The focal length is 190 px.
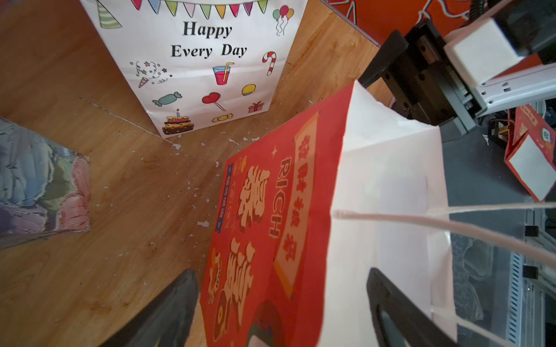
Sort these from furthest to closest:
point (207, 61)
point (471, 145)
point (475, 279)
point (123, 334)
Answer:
point (471, 145), point (475, 279), point (207, 61), point (123, 334)

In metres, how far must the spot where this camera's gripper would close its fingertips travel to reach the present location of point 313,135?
0.084

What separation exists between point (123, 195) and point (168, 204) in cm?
6.8

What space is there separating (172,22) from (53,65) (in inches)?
12.33

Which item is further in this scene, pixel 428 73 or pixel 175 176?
pixel 175 176

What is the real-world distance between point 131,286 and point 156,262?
0.134 ft

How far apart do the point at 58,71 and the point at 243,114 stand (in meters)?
0.318

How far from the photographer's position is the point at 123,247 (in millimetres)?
295

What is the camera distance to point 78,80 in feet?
1.109

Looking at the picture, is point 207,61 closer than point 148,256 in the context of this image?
Yes

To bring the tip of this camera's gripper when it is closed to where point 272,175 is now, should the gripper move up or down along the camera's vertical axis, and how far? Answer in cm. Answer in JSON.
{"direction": "up", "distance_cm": 4.5}

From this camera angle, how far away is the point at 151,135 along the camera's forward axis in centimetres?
34.8

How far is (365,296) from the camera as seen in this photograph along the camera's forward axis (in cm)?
11.6

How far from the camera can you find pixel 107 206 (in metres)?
0.303

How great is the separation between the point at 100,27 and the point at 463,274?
739mm

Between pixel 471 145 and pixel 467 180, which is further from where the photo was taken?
pixel 471 145

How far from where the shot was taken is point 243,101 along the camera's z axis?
0.350m

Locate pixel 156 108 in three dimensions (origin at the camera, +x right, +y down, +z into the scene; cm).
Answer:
(-18.4, -8.2, 28.6)

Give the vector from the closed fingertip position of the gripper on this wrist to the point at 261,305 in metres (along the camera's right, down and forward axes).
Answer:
(-0.012, 0.029, 0.025)

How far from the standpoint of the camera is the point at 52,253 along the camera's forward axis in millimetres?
273

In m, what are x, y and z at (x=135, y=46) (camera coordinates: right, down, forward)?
(-0.156, -0.121, 0.207)

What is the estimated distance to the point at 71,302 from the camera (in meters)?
0.266

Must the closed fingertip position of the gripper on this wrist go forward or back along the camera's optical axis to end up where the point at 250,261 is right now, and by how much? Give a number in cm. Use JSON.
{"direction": "forward", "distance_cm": 5.7}

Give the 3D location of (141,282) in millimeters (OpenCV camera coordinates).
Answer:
(-210, 161, 291)

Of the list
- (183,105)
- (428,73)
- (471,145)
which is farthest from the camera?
(471,145)

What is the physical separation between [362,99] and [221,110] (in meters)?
0.282

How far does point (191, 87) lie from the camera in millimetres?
272
